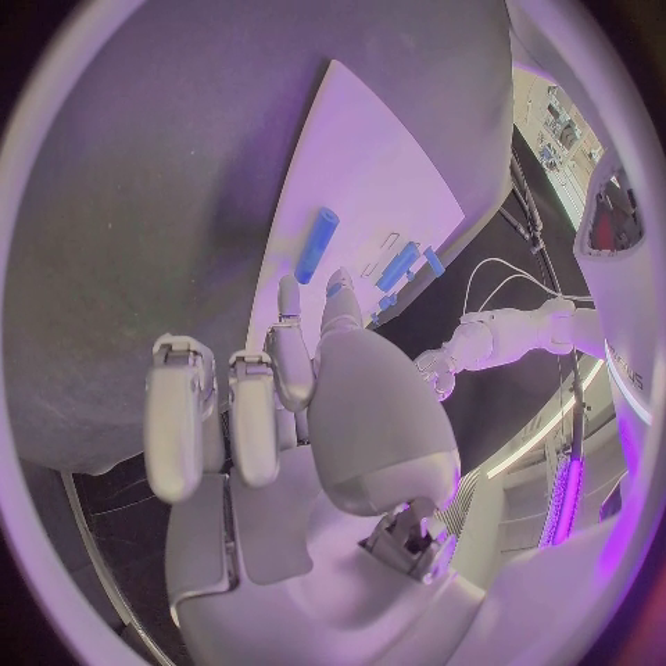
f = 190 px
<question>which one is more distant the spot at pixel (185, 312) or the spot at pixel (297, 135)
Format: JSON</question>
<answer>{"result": "spot at pixel (185, 312)"}</answer>
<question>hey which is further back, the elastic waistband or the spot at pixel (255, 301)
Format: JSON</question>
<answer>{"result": null}</answer>
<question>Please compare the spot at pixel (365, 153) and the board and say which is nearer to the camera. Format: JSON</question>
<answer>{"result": "spot at pixel (365, 153)"}</answer>
